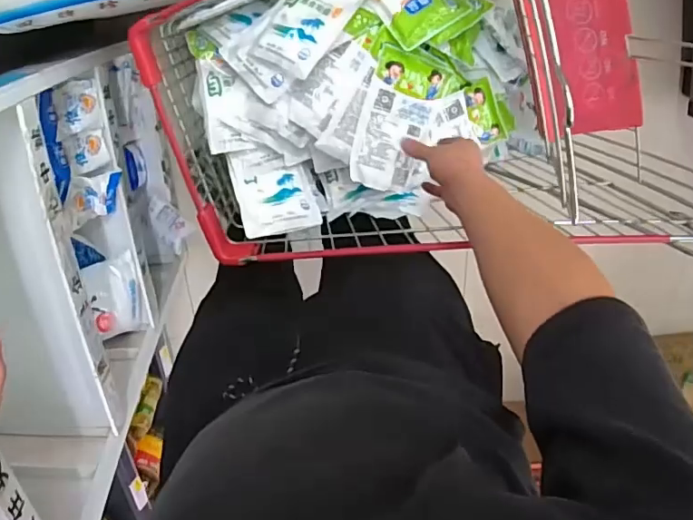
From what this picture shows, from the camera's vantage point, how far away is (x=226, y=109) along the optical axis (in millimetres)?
743

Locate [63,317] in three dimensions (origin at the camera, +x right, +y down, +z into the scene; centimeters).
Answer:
(-41.4, 7.9, 74.0)

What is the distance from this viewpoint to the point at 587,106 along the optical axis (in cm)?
68.7

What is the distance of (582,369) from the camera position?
32.3 centimetres

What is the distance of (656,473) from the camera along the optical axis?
230 mm

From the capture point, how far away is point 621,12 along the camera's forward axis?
620 millimetres

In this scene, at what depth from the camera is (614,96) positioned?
67.0 centimetres

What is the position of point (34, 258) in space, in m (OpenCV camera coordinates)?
(-0.437, -0.010, 0.700)

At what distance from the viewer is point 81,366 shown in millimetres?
782

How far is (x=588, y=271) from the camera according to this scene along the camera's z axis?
1.323 ft

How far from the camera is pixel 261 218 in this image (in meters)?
0.774
